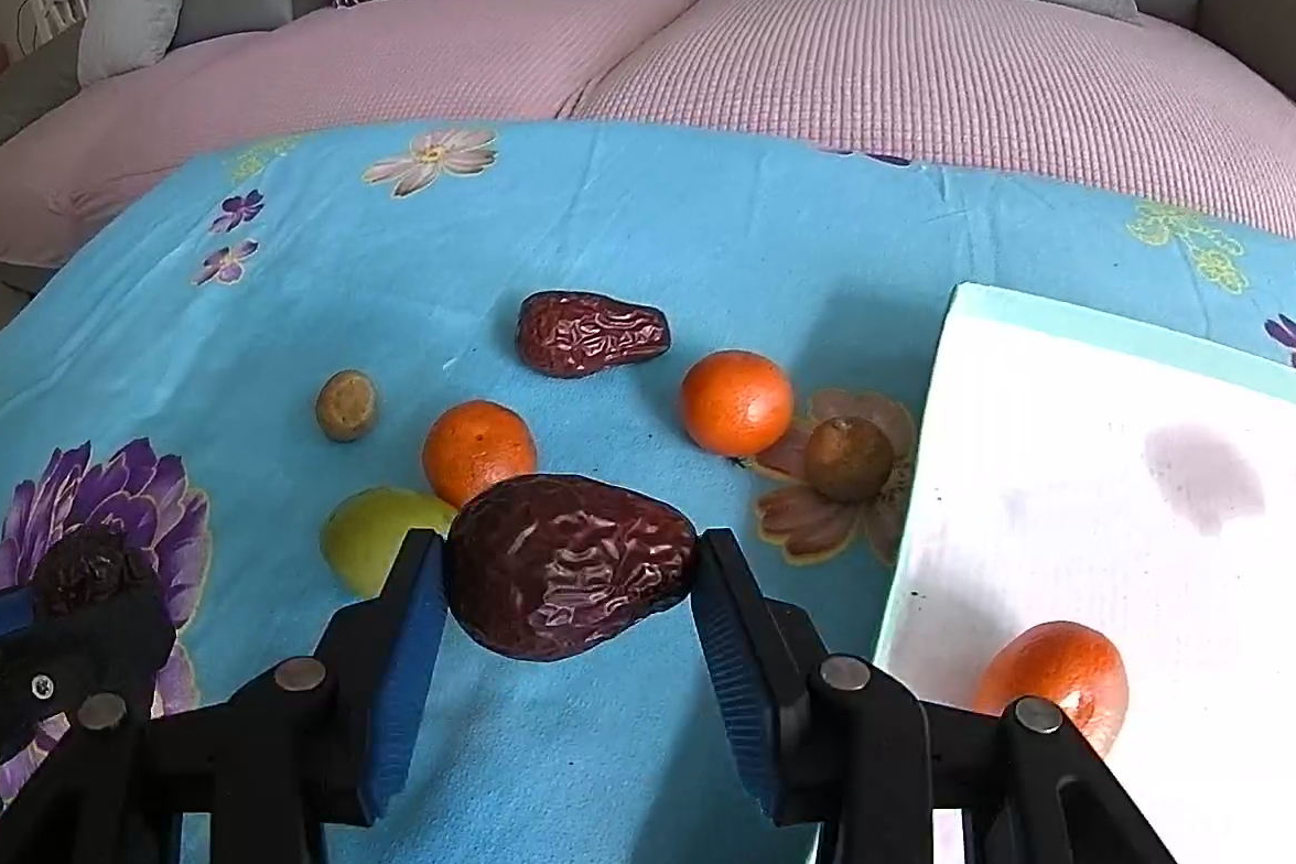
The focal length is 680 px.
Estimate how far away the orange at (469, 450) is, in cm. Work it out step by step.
Real size ≈ 3.5 cm
Edges: (424, 473), (525, 423)
Apparent size = √((525 - 424)² + (473 - 423)²) = 113 px
Distance = focal length · real size / apparent size = 680 · 3.5 / 113 = 21.1 cm
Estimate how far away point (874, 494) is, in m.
0.183
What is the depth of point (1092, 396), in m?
0.185
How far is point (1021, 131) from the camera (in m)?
0.333
